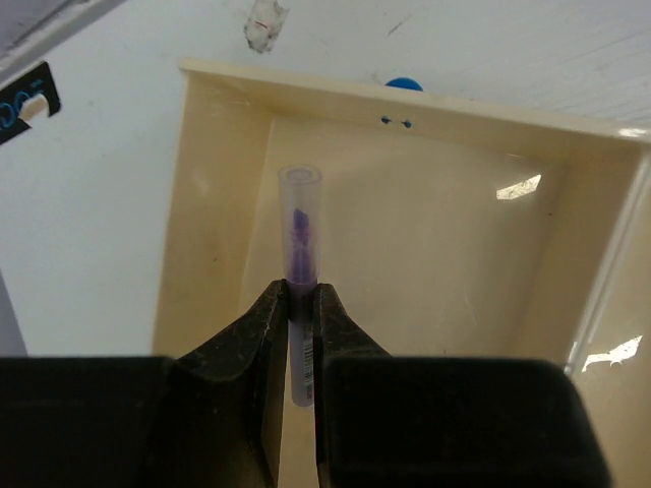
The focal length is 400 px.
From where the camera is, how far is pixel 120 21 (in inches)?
9.36

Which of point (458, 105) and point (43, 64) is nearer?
point (458, 105)

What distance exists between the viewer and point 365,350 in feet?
0.276

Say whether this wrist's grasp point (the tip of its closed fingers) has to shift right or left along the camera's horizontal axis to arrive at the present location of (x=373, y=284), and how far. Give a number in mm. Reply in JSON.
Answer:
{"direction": "right", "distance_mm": 33}

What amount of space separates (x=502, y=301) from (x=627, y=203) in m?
0.084

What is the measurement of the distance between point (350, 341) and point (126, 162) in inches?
8.56

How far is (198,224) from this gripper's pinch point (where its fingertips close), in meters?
0.058

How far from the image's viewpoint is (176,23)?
224 mm

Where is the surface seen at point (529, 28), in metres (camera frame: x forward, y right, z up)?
(0.167, 0.090, 0.093)

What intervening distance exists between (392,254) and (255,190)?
7.7 centimetres

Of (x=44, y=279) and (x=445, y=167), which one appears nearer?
(x=445, y=167)

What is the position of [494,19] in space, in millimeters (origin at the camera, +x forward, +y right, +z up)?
(171, 77, 99)

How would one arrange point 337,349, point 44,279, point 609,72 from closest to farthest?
point 337,349 → point 609,72 → point 44,279

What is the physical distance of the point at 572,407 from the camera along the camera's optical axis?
3.1cm

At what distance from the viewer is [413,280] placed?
194 millimetres

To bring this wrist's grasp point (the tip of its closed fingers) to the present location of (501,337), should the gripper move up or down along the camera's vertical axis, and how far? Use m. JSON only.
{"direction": "down", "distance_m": 0.025}

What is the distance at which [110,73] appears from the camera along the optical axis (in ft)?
0.803

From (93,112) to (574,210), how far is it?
0.273 metres

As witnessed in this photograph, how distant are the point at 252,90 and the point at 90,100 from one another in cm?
15.6

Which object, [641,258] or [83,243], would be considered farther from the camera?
[83,243]

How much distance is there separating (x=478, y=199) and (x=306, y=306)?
0.313 feet

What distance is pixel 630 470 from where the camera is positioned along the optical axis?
0.174m

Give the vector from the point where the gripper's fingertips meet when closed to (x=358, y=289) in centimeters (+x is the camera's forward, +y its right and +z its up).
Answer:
(5.4, 2.6, -0.4)

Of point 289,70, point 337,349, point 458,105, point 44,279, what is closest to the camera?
point 337,349

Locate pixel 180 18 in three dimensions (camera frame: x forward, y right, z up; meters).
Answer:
(0.223, -0.078, 0.129)

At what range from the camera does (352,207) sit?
0.199 meters

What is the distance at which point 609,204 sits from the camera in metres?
0.116
